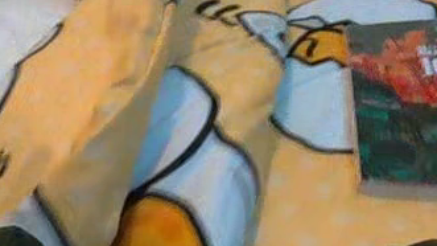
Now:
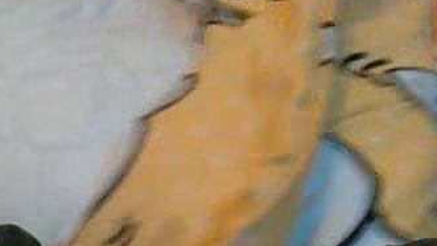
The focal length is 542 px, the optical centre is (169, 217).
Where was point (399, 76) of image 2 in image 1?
[245, 17]
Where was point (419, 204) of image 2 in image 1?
[250, 119]
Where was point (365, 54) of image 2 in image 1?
[218, 1]
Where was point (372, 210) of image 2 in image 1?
[210, 125]
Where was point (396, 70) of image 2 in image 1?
[244, 13]
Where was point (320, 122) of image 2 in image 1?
[165, 52]
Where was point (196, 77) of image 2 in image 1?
[62, 25]
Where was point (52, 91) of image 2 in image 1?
out of view
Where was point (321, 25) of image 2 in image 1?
out of view
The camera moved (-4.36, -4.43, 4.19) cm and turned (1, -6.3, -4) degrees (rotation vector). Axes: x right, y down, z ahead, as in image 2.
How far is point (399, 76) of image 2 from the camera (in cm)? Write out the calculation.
Match in image 1: (245, 17)
Lens distortion: small
Corrected for the turn = (245, 17) rotated by (-1, 6.3, 4) degrees = (320, 31)
Disparity in x = 320 − 399 = -79 px
Pixels from centre = 320 − 169 = 151 px
Depth = (focal length × move right − pixels from centre × move ahead) / disparity = (542 × (-4.36) − 151 × 4.19) / (-79) = (-2363.12 − 632.69) / (-79) = -2995.81 / (-79) = 37.9 cm
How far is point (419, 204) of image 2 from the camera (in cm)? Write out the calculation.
Match in image 1: (250, 119)
Lens distortion: small
Corrected for the turn = (250, 119) rotated by (-1, 6.3, 4) degrees = (318, 135)
Disparity in x = 318 − 419 = -101 px
Pixels from centre = 318 − 169 = 149 px
Depth = (focal length × move right − pixels from centre × move ahead) / disparity = (542 × (-4.36) − 149 × 4.19) / (-101) = (-2363.12 − 624.31) / (-101) = -2987.43 / (-101) = 29.6 cm
